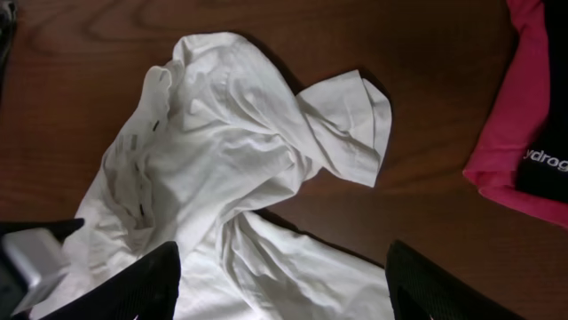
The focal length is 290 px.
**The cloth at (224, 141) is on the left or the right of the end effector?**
Left

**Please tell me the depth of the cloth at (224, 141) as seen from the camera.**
Approximately 13.1 inches

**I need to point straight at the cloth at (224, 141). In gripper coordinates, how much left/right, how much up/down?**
Left by 2.7 inches; down by 1.9 inches

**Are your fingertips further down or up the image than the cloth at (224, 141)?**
Down

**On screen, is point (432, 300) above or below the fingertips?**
Below

